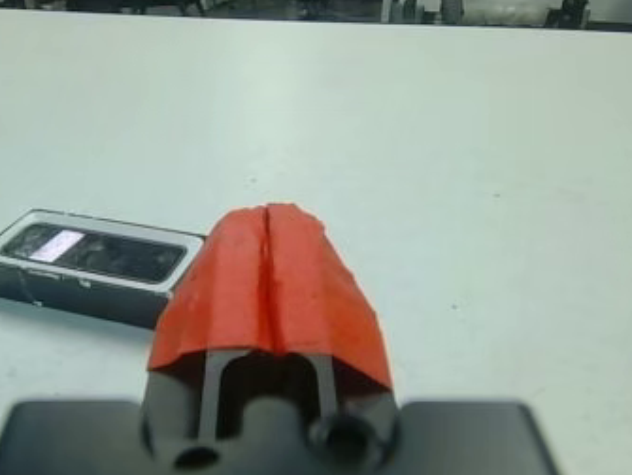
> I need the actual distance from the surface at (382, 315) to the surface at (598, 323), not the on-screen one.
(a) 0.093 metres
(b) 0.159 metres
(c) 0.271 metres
a
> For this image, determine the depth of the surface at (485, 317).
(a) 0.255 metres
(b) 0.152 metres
a
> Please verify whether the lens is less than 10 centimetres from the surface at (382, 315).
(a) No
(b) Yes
a
